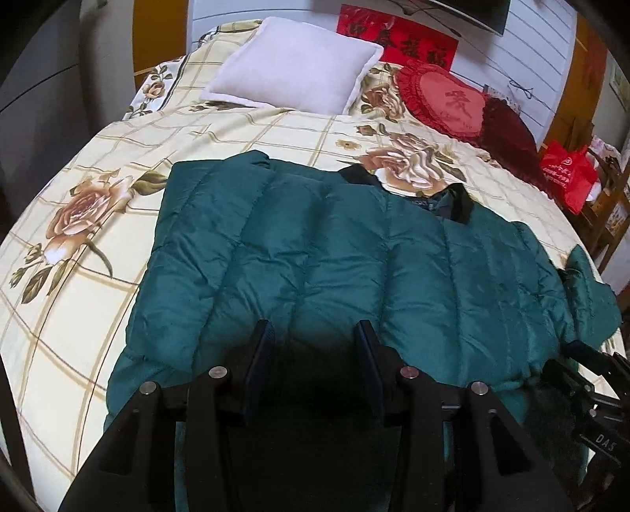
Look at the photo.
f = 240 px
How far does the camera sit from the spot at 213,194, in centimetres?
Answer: 15.9 centimetres or so.
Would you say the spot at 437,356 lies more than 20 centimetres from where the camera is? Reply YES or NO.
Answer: NO.
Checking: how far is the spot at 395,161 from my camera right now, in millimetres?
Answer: The camera is 361 millimetres from the spot at 395,161.
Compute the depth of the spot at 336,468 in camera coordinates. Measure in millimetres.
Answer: About 85 millimetres.
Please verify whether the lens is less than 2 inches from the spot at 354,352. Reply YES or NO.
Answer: NO.
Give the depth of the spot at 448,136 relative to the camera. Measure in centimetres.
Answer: Roughly 69.3 centimetres from the viewpoint.
